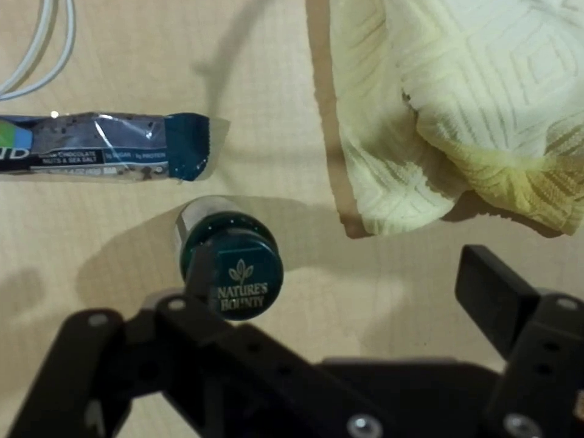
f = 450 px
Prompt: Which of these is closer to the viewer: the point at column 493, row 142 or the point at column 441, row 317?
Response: point at column 493, row 142

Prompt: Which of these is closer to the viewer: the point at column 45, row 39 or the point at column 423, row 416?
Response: point at column 423, row 416

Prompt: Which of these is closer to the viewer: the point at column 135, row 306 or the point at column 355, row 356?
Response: point at column 135, row 306

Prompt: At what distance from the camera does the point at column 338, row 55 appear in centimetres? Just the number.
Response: 29.0

